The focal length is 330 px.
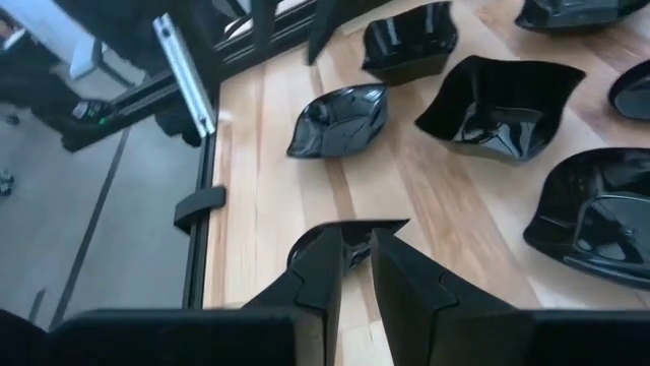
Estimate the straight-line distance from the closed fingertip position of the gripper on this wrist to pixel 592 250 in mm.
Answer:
133

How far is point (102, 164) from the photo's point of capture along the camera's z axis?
2479 mm

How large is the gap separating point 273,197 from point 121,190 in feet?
7.335

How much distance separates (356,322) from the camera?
0.219 metres

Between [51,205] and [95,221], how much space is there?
723 millimetres

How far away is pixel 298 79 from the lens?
408mm

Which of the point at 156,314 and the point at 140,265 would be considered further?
the point at 140,265

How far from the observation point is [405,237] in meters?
0.237

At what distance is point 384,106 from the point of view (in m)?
0.287

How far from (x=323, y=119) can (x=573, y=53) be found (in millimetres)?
212

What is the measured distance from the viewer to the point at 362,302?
8.86 inches

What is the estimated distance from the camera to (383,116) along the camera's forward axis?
28.7 cm

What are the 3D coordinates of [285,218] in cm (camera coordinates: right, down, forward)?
(-3.5, 3.0, 29.3)

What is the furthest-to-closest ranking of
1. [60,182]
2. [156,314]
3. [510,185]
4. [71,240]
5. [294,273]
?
1. [60,182]
2. [71,240]
3. [510,185]
4. [294,273]
5. [156,314]

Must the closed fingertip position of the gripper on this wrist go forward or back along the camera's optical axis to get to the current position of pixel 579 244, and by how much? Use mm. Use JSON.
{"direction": "forward", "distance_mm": 55}

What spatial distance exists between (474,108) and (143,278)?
68.33 inches

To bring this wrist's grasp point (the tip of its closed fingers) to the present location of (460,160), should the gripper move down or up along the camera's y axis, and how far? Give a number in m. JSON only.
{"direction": "up", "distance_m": 0.038}

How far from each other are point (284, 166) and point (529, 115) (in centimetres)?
21.3

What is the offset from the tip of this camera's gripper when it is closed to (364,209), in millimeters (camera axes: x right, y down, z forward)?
(21, 2, 155)

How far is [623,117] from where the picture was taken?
219mm

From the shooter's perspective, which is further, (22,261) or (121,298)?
(22,261)

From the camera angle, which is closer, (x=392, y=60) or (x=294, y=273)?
(x=294, y=273)

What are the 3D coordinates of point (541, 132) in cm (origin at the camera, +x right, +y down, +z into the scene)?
(14.3, -3.4, 21.5)

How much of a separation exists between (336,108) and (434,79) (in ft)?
0.319

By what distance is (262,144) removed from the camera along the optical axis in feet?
1.199

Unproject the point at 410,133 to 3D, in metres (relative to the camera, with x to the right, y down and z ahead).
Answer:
(0.075, -0.045, 0.287)

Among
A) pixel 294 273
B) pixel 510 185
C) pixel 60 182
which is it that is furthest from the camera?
pixel 60 182
